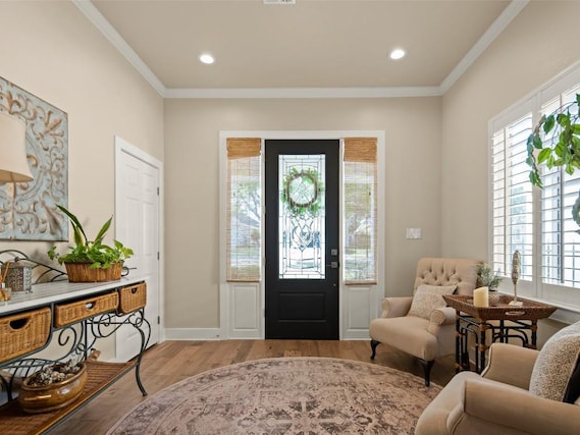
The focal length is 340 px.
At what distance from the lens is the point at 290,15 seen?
2.73 m

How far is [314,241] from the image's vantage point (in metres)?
4.05

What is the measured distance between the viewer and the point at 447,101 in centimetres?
384

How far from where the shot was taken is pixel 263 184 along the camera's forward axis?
13.4 ft

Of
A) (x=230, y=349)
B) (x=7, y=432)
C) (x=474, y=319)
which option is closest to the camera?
(x=7, y=432)

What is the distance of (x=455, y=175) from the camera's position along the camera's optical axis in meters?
3.63

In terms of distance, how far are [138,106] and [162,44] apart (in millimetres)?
698

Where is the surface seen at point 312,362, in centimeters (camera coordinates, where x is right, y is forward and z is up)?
(22, 320, -137)

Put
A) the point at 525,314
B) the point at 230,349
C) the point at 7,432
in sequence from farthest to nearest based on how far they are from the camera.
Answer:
the point at 230,349 > the point at 525,314 > the point at 7,432

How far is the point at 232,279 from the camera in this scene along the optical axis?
4.05 m

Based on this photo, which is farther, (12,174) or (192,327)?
(192,327)

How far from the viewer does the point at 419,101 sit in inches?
158

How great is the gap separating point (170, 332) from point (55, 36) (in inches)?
122

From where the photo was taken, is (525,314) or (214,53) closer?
(525,314)

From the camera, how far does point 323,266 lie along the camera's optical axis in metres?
4.04

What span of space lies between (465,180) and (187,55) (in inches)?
120

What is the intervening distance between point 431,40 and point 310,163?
1.76 m

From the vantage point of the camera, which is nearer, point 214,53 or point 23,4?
point 23,4

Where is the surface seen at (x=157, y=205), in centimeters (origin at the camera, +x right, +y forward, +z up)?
(-151, 395, 14)

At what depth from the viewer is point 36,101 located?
2.21 m

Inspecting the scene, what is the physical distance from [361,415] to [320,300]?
183 cm

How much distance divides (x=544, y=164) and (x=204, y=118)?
11.3ft

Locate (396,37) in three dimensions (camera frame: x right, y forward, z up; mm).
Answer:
(947, 2991, 1608)
